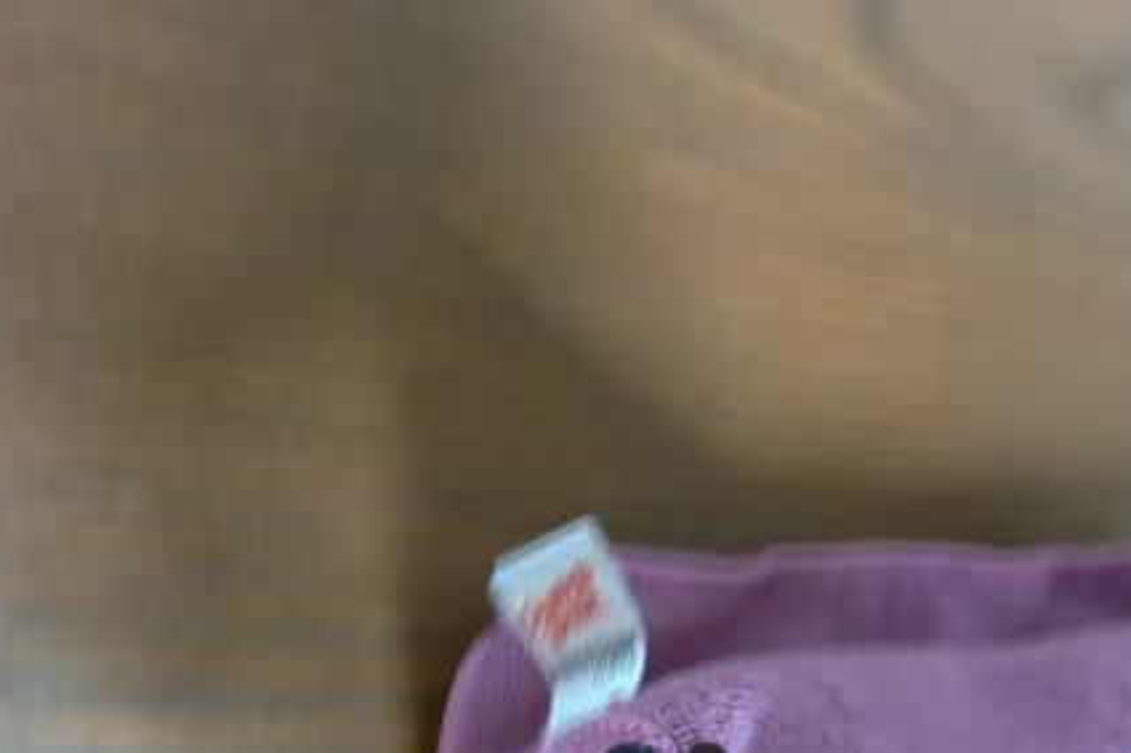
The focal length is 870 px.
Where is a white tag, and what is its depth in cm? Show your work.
Location: (560, 586)
Endpoints: (524, 645), (633, 602)
Size in the image = √((633 − 524)² + (645 − 602)²) = 117 px
True size ≈ 2.3 cm
Depth = focal length × true size / size in the image = 870 × 2.3 / 117 = 17.1 cm
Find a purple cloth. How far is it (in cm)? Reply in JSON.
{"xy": [980, 709], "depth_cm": 20.5}
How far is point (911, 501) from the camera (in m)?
0.252
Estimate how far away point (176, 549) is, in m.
0.156
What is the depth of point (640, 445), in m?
0.206
